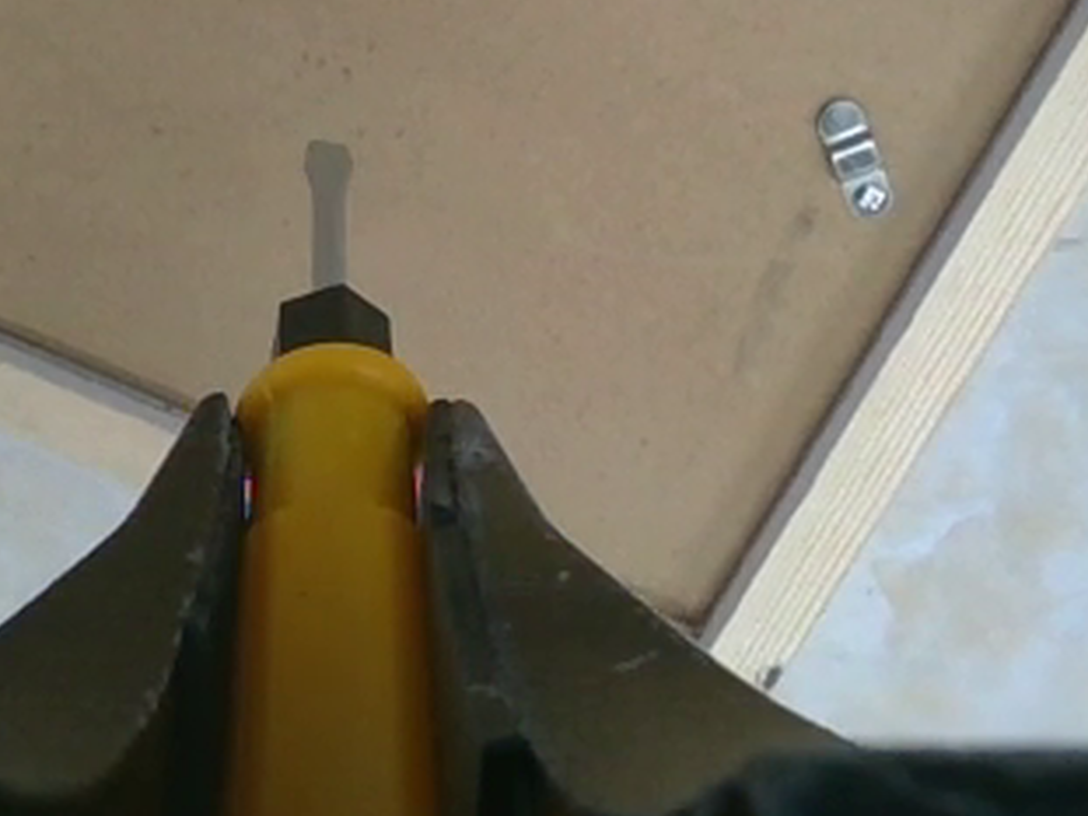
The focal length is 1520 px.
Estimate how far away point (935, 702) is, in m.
0.312
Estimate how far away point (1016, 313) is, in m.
0.282
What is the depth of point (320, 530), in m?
0.116
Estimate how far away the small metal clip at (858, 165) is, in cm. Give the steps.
Real span ~ 2.2 cm
Endpoints: (832, 104), (879, 214)
Apparent span = sqrt((879 - 832)**2 + (214 - 104)**2) = 120 px
Depth = focal length * real span / apparent span = 1520 * 2.2 / 120 = 27.9 cm
